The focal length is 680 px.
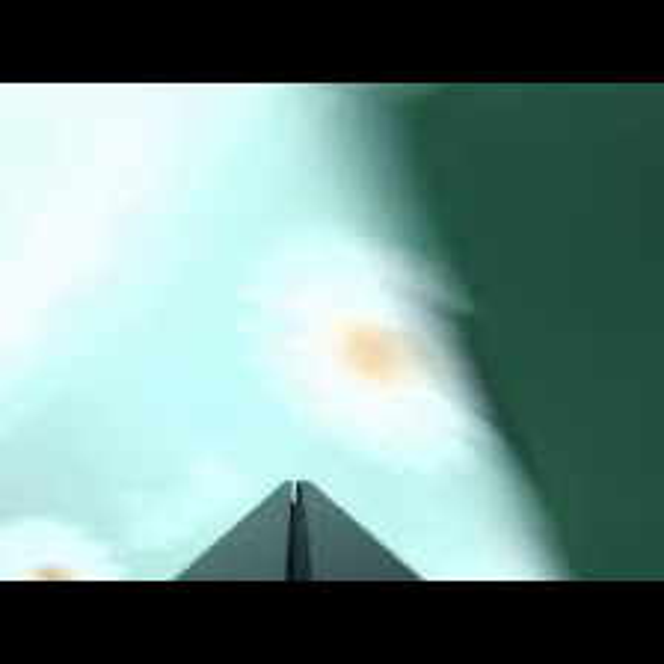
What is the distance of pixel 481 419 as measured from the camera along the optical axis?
403 millimetres

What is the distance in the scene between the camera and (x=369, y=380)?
0.413 meters

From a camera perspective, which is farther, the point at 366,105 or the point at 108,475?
the point at 108,475

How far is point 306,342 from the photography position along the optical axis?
0.413m

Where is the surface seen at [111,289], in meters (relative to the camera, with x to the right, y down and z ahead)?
(-0.112, -0.051, 0.430)

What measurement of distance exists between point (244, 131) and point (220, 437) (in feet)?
0.632

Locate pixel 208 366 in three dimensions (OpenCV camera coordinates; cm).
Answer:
(-5.1, -0.2, 43.4)

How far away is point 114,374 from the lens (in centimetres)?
45.3

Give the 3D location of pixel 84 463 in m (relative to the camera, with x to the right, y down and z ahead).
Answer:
(-0.145, 0.068, 0.485)

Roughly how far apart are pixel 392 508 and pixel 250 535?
0.301m

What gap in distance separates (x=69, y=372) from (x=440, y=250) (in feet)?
0.841

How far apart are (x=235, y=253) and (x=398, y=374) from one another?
121mm

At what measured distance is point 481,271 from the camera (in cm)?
36.9

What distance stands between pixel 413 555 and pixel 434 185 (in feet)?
0.775

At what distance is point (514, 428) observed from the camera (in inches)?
15.68

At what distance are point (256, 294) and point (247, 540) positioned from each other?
0.896 feet

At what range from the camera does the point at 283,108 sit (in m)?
0.372

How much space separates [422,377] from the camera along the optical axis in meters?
0.404

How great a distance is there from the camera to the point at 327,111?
1.208ft
